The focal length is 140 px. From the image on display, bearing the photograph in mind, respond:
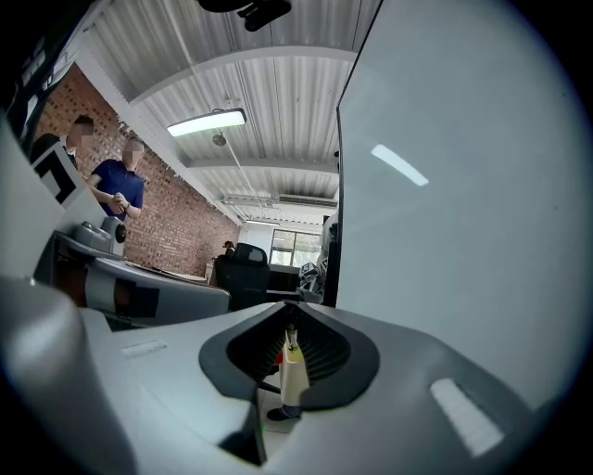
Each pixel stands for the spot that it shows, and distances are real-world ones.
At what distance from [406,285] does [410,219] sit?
2.76 inches

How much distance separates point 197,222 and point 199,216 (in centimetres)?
14.8

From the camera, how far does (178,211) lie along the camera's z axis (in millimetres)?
2361

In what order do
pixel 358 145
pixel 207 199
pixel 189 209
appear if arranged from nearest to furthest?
pixel 358 145
pixel 189 209
pixel 207 199

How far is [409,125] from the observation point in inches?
4.81

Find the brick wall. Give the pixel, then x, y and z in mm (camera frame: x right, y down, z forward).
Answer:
(177, 222), at (-2446, -279, 2379)

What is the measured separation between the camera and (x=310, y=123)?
1609 millimetres

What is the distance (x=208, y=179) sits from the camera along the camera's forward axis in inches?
121.87

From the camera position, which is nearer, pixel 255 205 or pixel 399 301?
pixel 399 301

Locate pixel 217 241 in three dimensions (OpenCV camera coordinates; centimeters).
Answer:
(-241.3, 18.3, 396.2)

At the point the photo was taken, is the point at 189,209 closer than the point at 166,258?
No

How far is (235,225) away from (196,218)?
180.8 centimetres

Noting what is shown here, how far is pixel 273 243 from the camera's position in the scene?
4.42 m

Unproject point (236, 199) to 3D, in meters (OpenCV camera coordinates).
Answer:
(-1.657, -1.000, 3.681)

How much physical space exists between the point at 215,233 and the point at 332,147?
3.76m

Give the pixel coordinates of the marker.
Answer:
(294,340)

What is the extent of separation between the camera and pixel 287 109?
142.9 cm

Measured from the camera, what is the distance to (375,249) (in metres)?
0.18

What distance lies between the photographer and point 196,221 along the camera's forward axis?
298.4 centimetres
